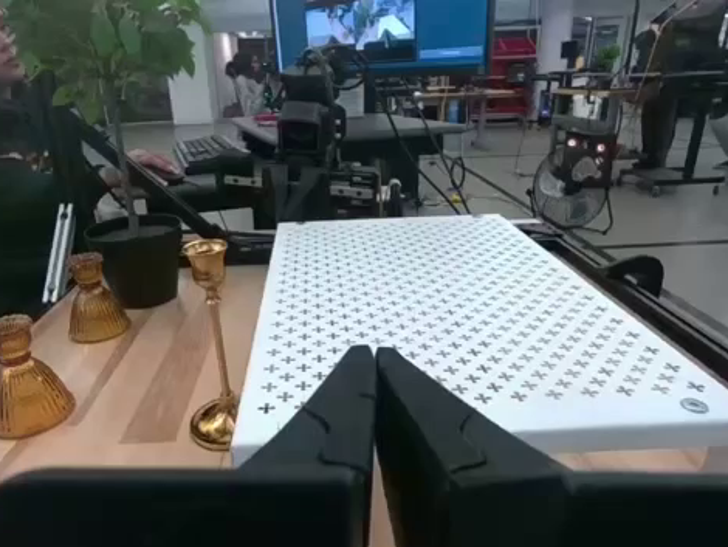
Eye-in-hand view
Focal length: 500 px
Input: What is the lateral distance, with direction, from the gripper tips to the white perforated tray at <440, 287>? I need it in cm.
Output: 6.6 centimeters to the right
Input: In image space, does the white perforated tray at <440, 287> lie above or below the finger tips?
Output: above
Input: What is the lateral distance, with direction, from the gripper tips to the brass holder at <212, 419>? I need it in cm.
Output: 10.3 centimeters to the left
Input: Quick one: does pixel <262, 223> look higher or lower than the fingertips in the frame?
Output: higher
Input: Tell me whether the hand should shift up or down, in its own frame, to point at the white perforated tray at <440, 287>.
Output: down
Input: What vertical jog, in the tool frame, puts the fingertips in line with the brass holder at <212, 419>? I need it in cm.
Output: 19.5 centimeters down
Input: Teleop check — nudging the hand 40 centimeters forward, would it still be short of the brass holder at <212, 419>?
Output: no
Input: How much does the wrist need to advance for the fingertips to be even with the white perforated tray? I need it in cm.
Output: ~21.2 centimeters
